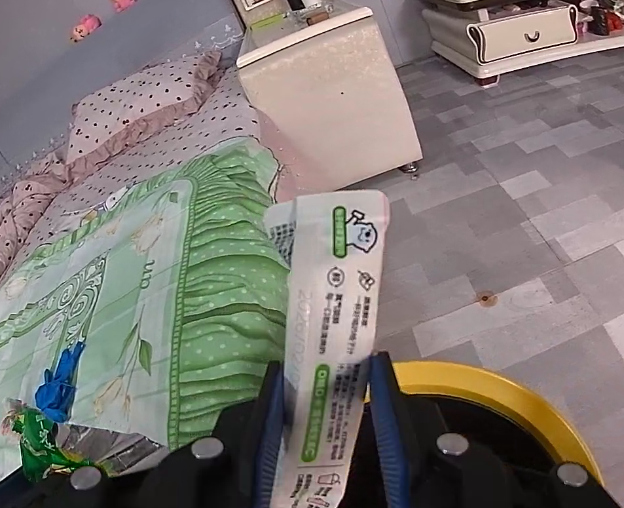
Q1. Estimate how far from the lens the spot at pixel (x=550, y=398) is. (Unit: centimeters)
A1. It's roughly 67.6 centimeters from the lens.

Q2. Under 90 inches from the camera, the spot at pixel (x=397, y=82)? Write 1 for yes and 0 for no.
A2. 1

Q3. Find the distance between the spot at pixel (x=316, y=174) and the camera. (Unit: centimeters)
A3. Roughly 135.6 centimeters from the viewpoint.

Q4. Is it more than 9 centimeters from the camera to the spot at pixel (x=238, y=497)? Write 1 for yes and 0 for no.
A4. 0

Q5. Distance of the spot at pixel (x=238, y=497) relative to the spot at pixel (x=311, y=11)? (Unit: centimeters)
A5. About 149.4 centimeters, straight-line.

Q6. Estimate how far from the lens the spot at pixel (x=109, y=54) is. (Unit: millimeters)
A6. About 1746 millimeters.

